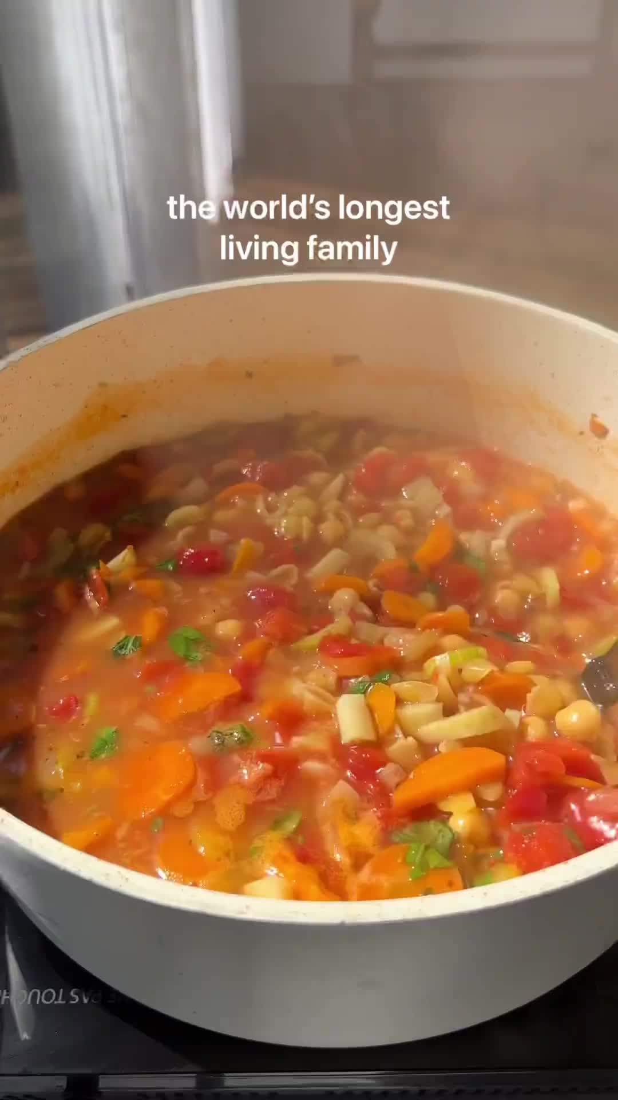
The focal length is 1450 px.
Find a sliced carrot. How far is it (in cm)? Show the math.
Position in the image: (449, 777)
Edge pixels: (393, 797), (503, 756)
Size in the image = √((503 − 393)² + (797 − 756)²) = 117 px
True size ≈ 3.5 cm
Distance = focal length × true size / size in the image = 1450 × 3.5 / 117 = 43.4 cm
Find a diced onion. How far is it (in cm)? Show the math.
Position in the image: (464, 725)
Edge pixels: (417, 736), (505, 715)
Size in the image = √((505 − 417)² + (736 − 715)²) = 90 px
True size ≈ 2.8 cm
Distance = focal length × true size / size in the image = 1450 × 2.8 / 90 = 45.1 cm
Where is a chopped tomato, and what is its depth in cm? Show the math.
Position in the image: (539, 846)
Edge pixels: (504, 851), (573, 843)
Size in the image = √((573 − 504)² + (851 − 843)²) = 69 px
True size ≈ 2.0 cm
Distance = focal length × true size / size in the image = 1450 × 2.0 / 69 = 42.0 cm
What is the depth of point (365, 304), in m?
0.555
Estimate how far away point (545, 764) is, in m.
0.438
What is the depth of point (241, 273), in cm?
55.5
